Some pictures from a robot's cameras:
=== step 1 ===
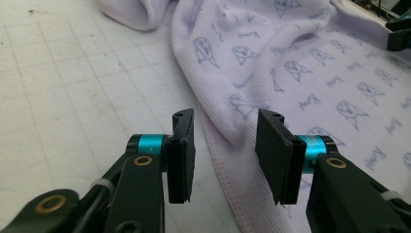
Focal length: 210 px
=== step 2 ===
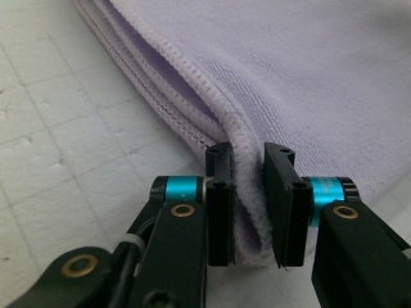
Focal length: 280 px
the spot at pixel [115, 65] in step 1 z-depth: 15.4 cm.
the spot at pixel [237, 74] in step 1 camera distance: 17.1 cm.
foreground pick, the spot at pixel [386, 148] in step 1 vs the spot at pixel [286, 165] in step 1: The spot at pixel [286, 165] in step 1.
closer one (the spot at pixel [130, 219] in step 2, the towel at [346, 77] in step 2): The spot at pixel [130, 219] in step 2.
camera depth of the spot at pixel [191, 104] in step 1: 14.4 cm.
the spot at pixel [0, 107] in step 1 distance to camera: 11.4 cm.
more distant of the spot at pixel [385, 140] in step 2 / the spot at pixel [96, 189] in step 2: The spot at pixel [385, 140] in step 2.
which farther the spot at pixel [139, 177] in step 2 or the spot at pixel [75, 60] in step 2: The spot at pixel [75, 60] in step 2.
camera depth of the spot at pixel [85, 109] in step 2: 11.7 cm.
